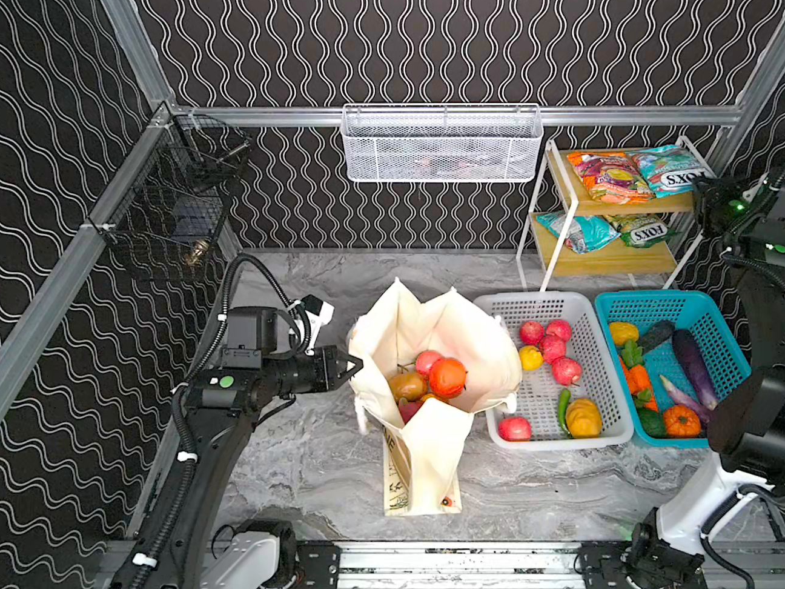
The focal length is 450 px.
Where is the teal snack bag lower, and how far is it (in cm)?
(579, 234), 101.0 cm
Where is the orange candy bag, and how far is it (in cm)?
(612, 177), 83.2 cm
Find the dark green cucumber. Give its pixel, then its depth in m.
(653, 336), 1.021 m
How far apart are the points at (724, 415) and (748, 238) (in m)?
0.26
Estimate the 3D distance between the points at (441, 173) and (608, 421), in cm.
59.0
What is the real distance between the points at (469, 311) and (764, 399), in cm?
43.0
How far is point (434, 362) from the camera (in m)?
0.92
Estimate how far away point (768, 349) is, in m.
0.52
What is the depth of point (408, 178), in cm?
93.9
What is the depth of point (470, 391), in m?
0.89
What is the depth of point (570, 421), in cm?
88.3
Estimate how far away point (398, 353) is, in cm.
99.4
